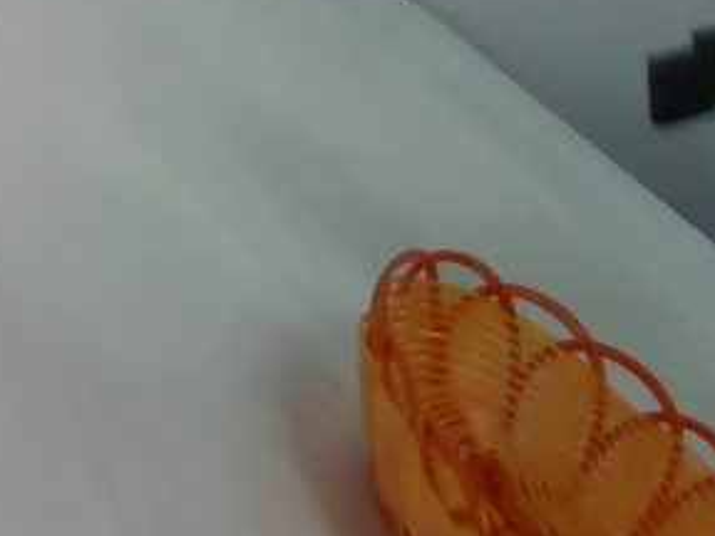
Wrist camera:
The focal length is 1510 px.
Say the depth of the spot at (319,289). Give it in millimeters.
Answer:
491 millimeters or so.
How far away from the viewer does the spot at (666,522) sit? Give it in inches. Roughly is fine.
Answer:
17 inches or so.
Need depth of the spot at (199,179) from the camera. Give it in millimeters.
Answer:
507 millimeters.
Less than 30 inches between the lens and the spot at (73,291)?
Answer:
Yes.
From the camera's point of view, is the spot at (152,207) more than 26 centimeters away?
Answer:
Yes.
